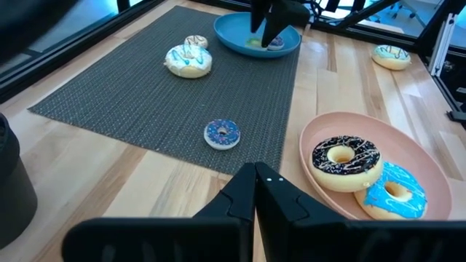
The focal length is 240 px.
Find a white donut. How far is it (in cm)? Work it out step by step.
Location: (188, 58)
Edges: (165, 57), (211, 65)
Size in pixels = √((211 − 165)² + (65 − 57)²) = 47 px
Actual size ≈ 8.2 cm
Distance = focal length × actual size / size in pixels = 240 × 8.2 / 47 = 41.9 cm
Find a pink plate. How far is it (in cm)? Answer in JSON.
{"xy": [402, 151], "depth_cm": 35.1}
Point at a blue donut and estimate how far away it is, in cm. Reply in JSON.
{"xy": [410, 208], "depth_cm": 25.6}
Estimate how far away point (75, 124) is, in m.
0.32
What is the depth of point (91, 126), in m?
0.32
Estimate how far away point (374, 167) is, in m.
0.26
